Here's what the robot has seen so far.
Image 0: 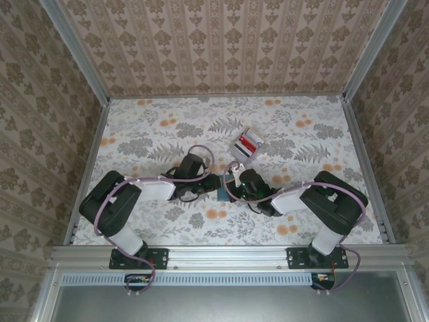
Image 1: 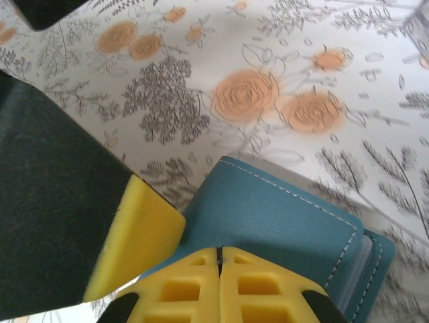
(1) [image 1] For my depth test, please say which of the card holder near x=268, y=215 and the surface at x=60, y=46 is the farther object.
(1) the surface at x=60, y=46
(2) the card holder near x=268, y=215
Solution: (1) the surface at x=60, y=46
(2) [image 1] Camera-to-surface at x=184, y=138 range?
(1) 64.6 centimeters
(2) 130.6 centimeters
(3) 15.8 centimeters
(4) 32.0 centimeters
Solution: (3) 15.8 centimeters
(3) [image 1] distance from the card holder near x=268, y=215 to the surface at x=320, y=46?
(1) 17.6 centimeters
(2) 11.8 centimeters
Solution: (2) 11.8 centimeters
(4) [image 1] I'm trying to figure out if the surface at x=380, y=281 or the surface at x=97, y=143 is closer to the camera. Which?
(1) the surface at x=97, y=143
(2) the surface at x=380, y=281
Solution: (1) the surface at x=97, y=143
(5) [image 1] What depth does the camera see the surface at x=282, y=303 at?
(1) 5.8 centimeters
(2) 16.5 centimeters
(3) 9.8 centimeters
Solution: (1) 5.8 centimeters
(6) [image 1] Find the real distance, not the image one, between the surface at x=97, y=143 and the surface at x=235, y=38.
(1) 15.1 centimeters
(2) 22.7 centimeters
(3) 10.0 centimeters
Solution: (1) 15.1 centimeters
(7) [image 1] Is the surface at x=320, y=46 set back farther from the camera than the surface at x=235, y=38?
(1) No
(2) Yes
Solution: (1) No
